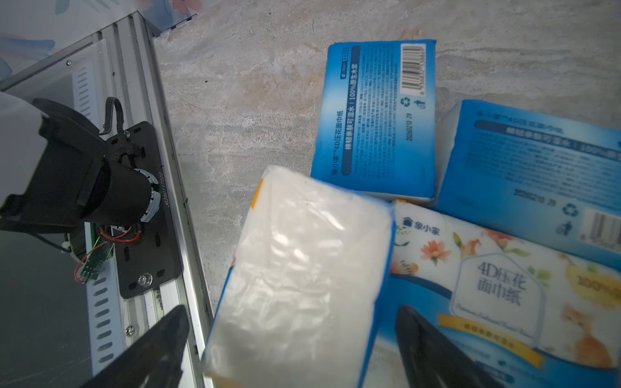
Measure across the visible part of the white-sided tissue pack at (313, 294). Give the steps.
Physical size ≈ 6.5 cm
Edge pixels: (231, 268), (379, 315)
Size in pixels = sqrt((379 - 231)^2 + (315 - 268)^2) = 155 px
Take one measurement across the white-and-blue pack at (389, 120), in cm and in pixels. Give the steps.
Physical size ≈ 9.0 cm
Edge pixels: (319, 120), (434, 121)
Size in pixels = sqrt((434 - 319)^2 + (121 - 120)^2) = 115 px
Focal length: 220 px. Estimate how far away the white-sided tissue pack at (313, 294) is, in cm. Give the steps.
Depth = focal length * physical size / size in pixels = 220 * 6.5 / 155 = 9.2 cm
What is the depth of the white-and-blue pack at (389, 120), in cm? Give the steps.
Depth = focal length * physical size / size in pixels = 220 * 9.0 / 115 = 17.2 cm
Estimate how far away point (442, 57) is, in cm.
25.3
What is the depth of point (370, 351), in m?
0.085
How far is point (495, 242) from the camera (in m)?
0.138
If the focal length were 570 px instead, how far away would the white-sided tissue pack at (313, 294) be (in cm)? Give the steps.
Depth = focal length * physical size / size in pixels = 570 * 6.5 / 155 = 23.9 cm
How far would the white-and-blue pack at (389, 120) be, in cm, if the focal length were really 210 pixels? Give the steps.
Depth = focal length * physical size / size in pixels = 210 * 9.0 / 115 = 16.4 cm
